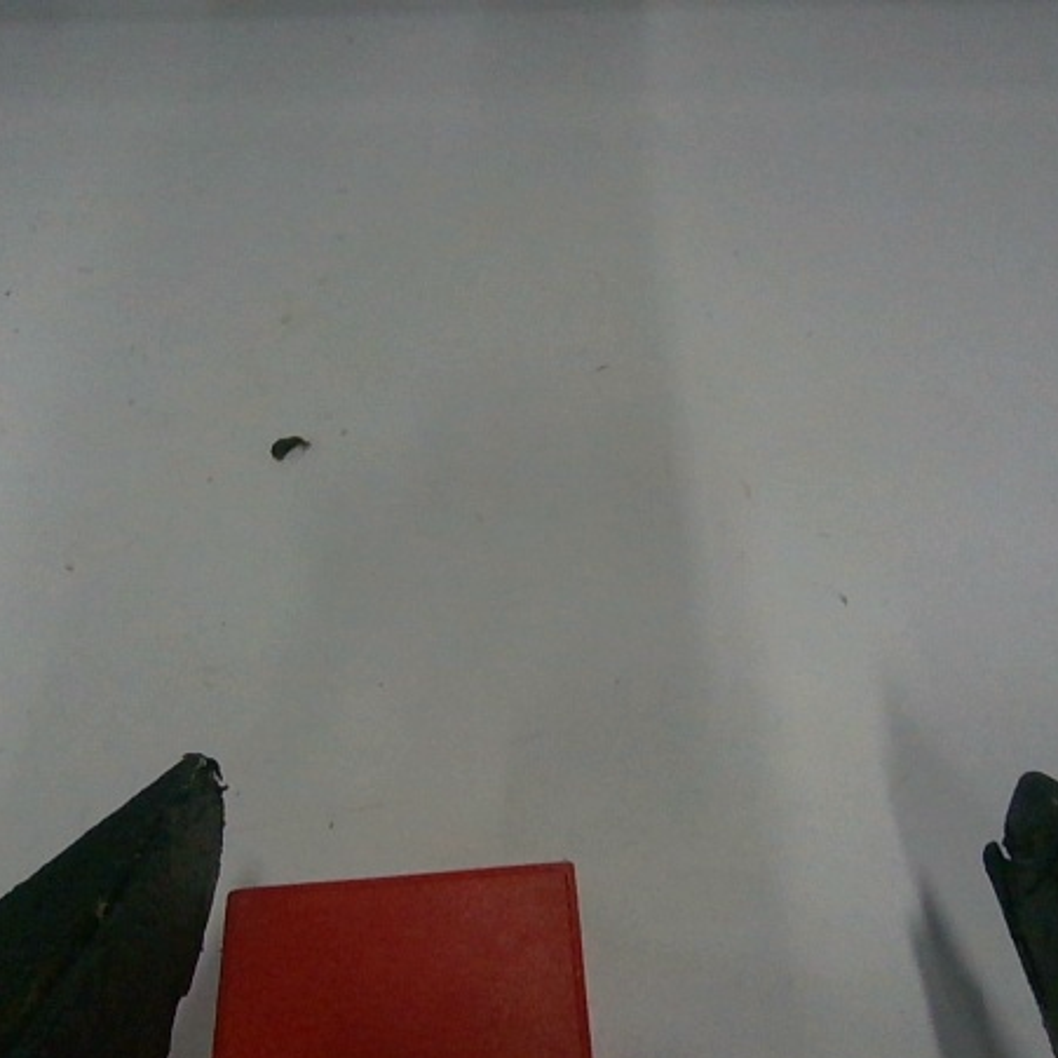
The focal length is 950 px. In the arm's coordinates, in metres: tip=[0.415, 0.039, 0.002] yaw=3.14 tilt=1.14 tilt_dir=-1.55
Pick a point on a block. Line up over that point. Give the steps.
Block: at (402, 998)
Spot straight below the gripper: (605, 879)
Gap right in the picture ≈ -0.020 m
Gap up in the picture ≈ -0.021 m
Picture right, in the arm's axes = (cos(yaw), sin(yaw)) = (cos(3.14), sin(3.14)) = (-1.000, 0.002)
Picture up, in the arm's axes = (-sin(yaw), cos(yaw)) = (-0.002, -1.000)
Move = gap right × picture right + gap up × picture up = -0.020 × (-1.000, 0.002) + (-0.021) × (-0.002, -1.000) = (0.020, 0.021) m
Target = tip + move = (0.415, 0.039) + (0.020, 0.021) = (0.435, 0.060) m
Length of the move = √(0.020² + 0.021²) = 0.029 m
Lined up before moving (within 0.02 m)? 0.029 ≥ 0.02, so no
